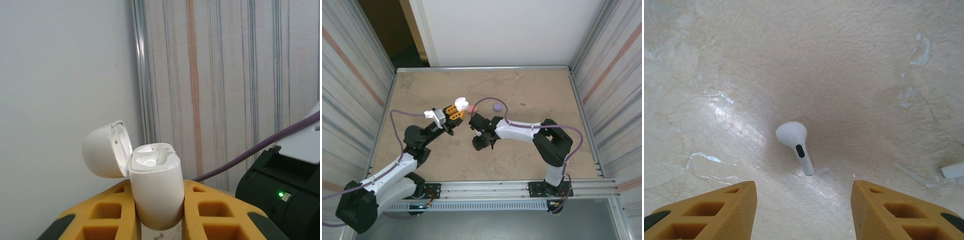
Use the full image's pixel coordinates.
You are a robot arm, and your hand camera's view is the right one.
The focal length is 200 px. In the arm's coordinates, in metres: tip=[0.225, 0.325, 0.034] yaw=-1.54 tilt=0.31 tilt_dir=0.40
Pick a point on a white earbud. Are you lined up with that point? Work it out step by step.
White earbud: at (794, 142)
Where the gripper would land: (808, 169)
Offset right in the picture ≈ -0.006 m
Offset up in the picture ≈ 0.020 m
Picture right, in the arm's axes = (cos(yaw), sin(yaw)) = (cos(-1.54), sin(-1.54)) = (0.031, -1.000)
Picture up, in the arm's axes = (-sin(yaw), cos(yaw)) = (1.000, 0.031)
Move = offset right * picture right + offset up * picture up = -0.006 * (0.031, -1.000) + 0.020 * (1.000, 0.031) = (0.020, 0.007) m
New position = tip + move = (0.225, 0.325) + (0.020, 0.007) = (0.245, 0.332) m
Distance to move = sqrt(0.020^2 + 0.007^2) = 0.021 m
Lined up (within 0.02 m)? 0.021 >= 0.02, so no
